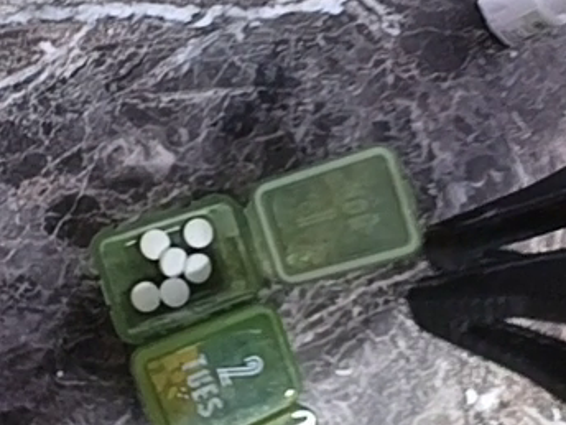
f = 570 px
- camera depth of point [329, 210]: 0.140 m
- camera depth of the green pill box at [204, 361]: 0.133 m
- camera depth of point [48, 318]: 0.142 m
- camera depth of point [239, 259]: 0.151 m
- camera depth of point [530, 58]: 0.235 m
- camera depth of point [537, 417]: 0.210 m
